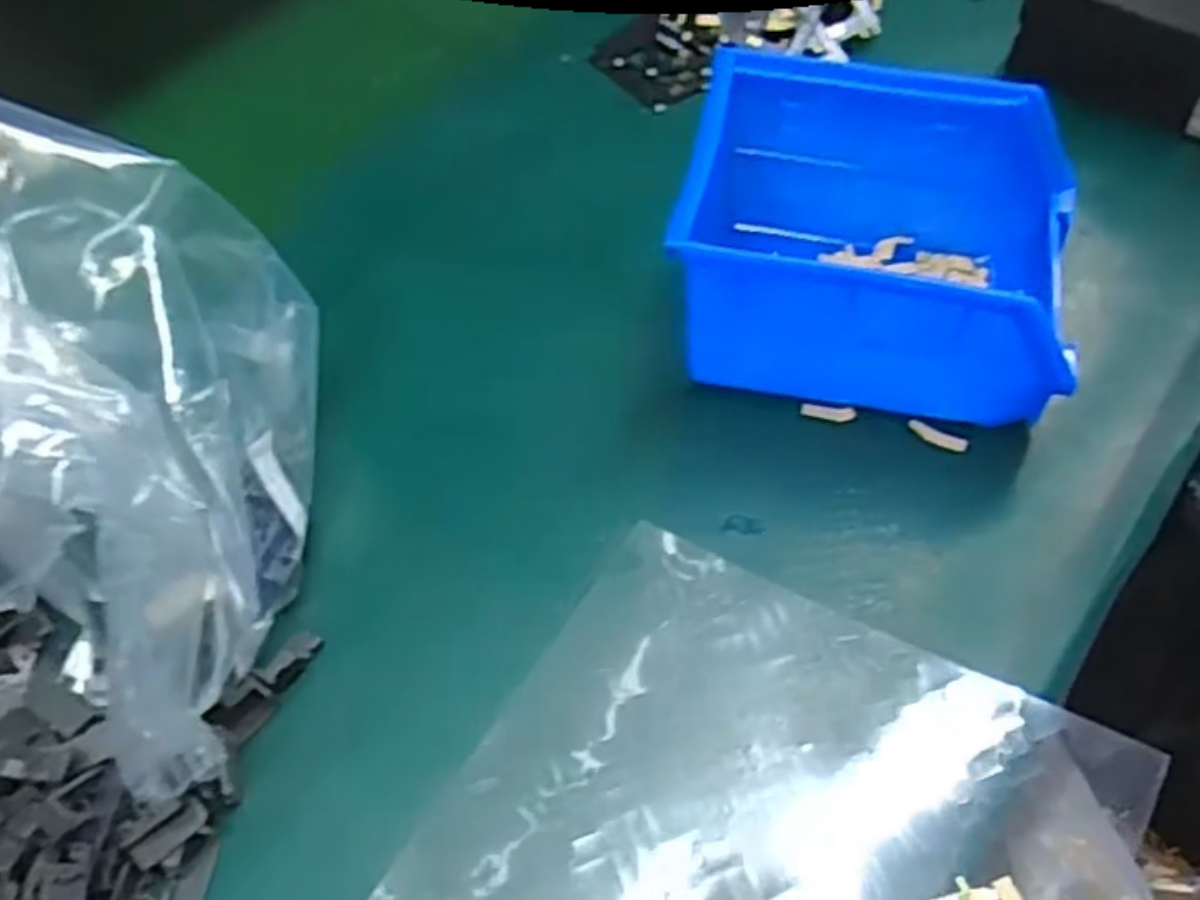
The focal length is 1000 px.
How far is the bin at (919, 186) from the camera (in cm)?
35.8
